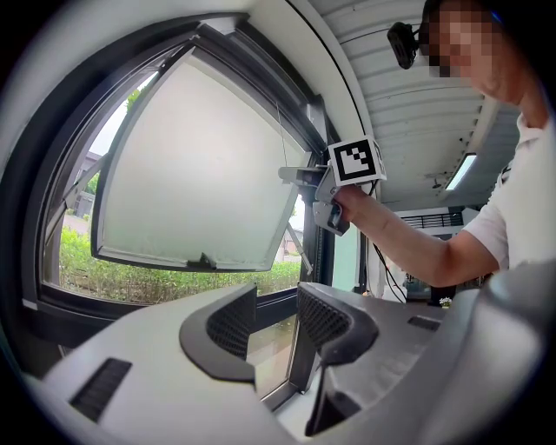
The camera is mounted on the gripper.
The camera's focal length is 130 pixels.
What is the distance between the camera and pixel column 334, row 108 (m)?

Around 1.001 m.

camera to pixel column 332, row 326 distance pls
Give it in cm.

Around 6.7 cm.

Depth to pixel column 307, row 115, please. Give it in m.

Around 0.914 m.

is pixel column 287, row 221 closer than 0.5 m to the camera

No.

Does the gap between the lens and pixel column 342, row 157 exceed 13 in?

No.

